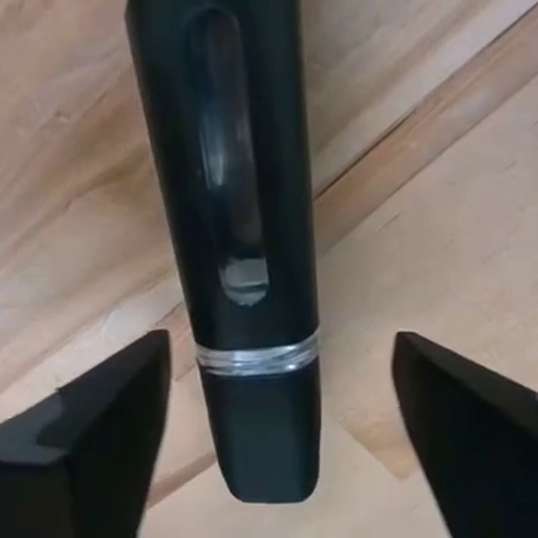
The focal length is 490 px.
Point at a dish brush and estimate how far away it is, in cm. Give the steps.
Pixel: (230, 224)
Edges: (175, 254), (312, 244)
Apparent size = √((312 − 175)² + (254 − 244)²) = 137 px
Real size ≈ 2.5 cm
Depth = focal length × real size ÷ apparent size = 490 × 2.5 ÷ 137 = 8.9 cm
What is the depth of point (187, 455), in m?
0.143
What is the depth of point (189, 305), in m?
0.092
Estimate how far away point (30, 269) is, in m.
0.116
